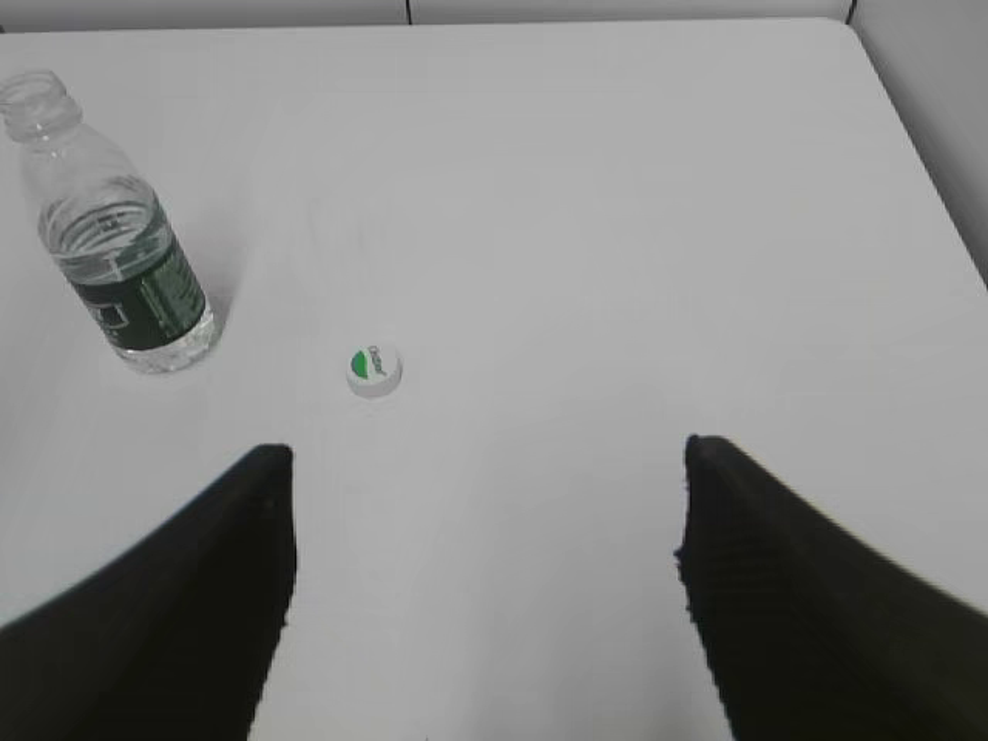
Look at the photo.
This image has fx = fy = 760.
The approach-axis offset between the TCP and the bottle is 27 centimeters.
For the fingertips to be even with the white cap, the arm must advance 28 centimeters.
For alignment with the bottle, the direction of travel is left.
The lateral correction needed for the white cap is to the left.
